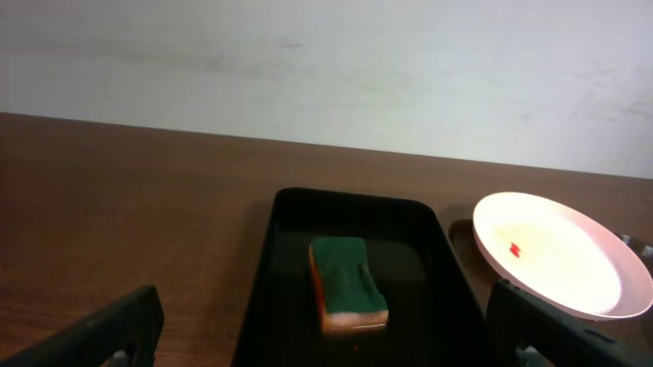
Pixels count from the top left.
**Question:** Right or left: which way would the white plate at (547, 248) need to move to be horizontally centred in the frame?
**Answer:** Left.

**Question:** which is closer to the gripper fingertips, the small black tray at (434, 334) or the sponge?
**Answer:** The sponge.

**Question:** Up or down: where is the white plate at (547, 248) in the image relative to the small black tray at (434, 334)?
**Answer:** Up.

